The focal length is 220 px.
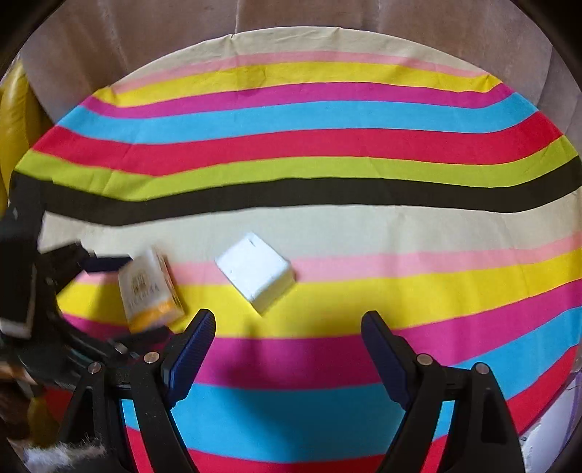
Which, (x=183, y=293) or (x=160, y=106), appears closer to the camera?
(x=183, y=293)

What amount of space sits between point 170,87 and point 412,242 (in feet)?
1.485

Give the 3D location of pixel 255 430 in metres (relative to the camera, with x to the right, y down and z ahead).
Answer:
(-0.023, 0.135, 0.129)

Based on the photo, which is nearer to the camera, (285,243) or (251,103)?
(285,243)

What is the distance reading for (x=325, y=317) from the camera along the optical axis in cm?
17.0

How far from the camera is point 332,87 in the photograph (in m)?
0.295

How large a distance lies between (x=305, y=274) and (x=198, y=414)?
152 millimetres

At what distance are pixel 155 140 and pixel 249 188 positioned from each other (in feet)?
0.679

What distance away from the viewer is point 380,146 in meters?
0.268

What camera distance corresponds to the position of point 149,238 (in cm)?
22.5

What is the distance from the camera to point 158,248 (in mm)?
217

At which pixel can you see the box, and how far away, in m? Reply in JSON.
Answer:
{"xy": [256, 271], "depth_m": 0.156}

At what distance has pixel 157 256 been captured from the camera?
0.189 meters

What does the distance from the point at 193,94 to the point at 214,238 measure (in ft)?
0.956

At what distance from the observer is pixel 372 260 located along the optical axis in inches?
7.47

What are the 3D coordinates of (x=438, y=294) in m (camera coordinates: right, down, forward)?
(0.138, 0.038, 0.166)

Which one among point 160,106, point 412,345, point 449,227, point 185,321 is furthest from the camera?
point 160,106

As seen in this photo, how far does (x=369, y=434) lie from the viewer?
119mm
